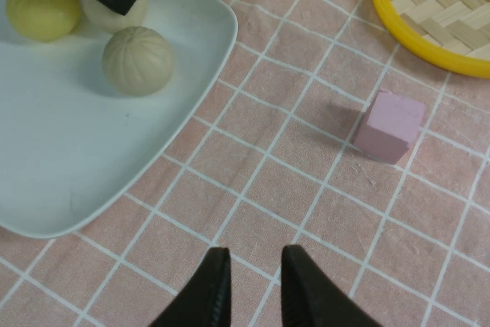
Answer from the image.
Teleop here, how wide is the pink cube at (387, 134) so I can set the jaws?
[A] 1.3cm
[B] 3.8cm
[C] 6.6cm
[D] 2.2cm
B
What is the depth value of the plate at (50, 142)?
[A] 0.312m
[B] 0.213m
A
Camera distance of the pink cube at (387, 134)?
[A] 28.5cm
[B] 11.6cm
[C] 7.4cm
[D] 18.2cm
A
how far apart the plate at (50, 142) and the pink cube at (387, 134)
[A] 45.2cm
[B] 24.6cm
B
